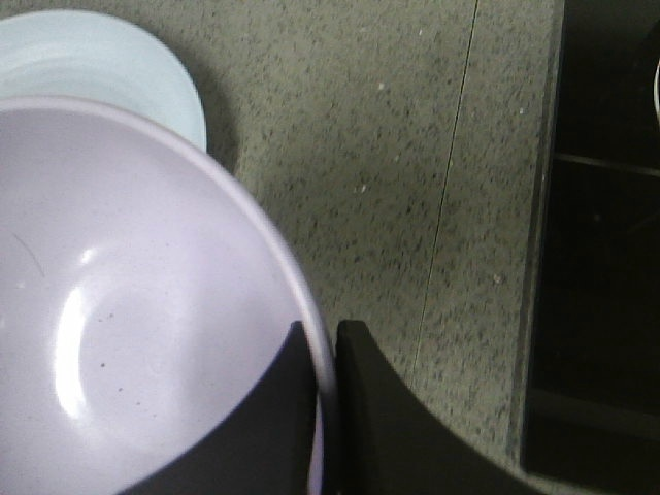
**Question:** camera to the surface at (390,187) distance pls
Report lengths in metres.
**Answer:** 0.321

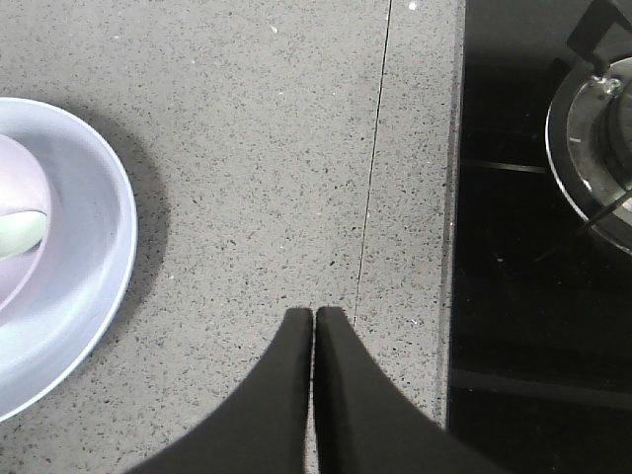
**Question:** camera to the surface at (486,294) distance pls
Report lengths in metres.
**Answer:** 0.313

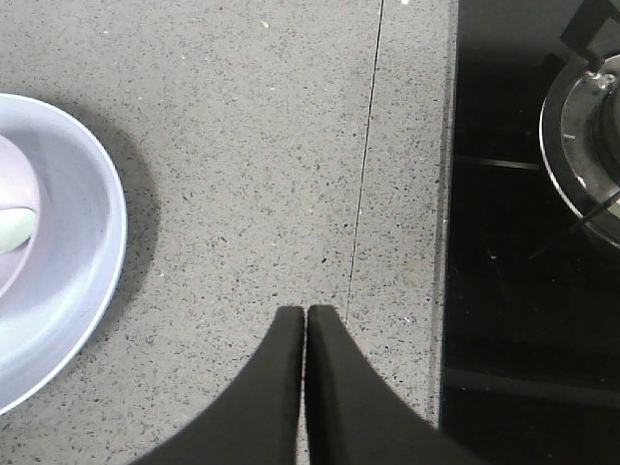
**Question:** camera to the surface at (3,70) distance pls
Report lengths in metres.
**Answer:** 0.390

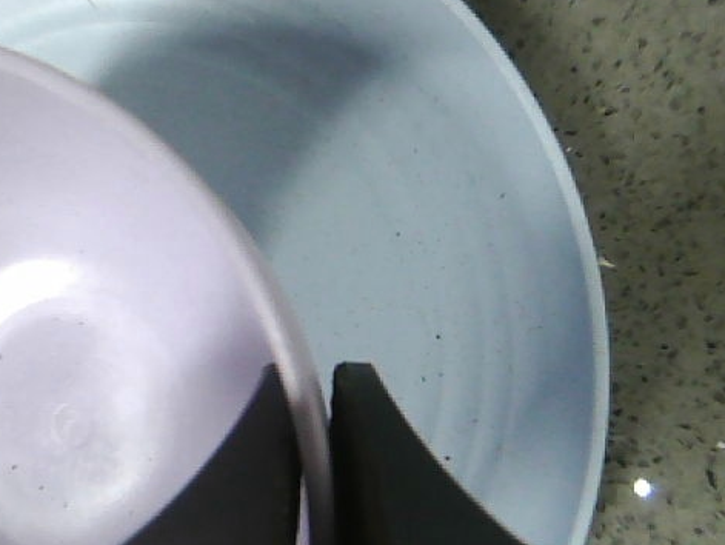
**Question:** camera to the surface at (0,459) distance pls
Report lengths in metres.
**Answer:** 0.155

